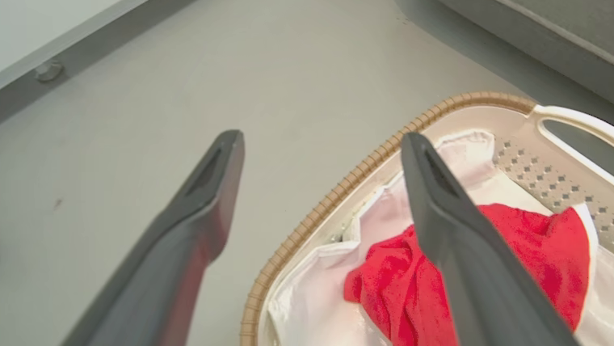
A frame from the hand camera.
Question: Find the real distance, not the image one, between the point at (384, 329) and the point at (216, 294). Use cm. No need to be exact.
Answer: ~17cm

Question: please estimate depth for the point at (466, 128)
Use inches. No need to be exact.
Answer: ~13in

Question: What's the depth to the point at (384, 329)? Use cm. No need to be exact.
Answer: ~30cm

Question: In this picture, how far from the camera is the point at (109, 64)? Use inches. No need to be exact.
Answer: ~20in

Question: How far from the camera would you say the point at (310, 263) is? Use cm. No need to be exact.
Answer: ~29cm

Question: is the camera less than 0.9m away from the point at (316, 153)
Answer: yep

